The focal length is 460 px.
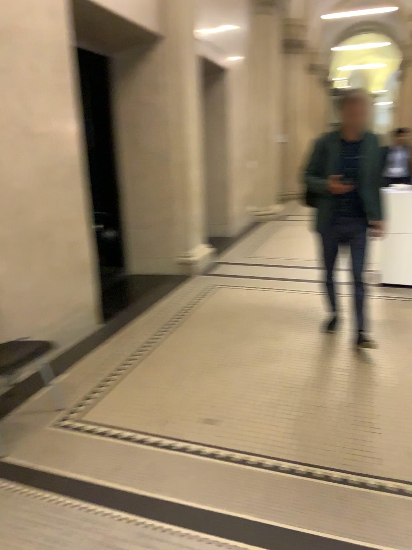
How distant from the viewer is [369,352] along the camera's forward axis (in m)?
3.43

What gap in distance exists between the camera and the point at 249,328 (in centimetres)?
396

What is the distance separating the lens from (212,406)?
2768 mm

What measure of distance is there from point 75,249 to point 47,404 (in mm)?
1292

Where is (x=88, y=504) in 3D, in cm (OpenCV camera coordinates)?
(-52, 102, 202)

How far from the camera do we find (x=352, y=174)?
338cm

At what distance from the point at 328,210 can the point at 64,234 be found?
2044 millimetres

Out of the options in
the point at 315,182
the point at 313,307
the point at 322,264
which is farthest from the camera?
the point at 313,307

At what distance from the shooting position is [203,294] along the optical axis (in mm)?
4883

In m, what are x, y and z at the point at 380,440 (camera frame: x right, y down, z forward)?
(0.90, 0.87, 2.39)

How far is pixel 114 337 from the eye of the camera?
3832 millimetres

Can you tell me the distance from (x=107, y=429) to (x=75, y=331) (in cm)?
134

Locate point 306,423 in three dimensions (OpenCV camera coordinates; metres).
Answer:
(0.56, 0.83, 2.56)

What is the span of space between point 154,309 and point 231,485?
2.53 meters

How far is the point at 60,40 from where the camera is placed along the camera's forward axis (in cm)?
335

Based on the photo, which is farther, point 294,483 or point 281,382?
point 281,382

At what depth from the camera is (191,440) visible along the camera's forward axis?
242 cm

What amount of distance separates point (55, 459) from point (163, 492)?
2.01 ft

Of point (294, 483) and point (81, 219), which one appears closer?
point (294, 483)

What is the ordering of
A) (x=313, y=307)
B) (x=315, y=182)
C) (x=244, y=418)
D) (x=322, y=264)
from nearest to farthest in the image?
(x=244, y=418) → (x=315, y=182) → (x=322, y=264) → (x=313, y=307)

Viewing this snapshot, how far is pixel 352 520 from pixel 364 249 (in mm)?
2082

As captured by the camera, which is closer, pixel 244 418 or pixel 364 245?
pixel 244 418

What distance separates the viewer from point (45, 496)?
208 cm
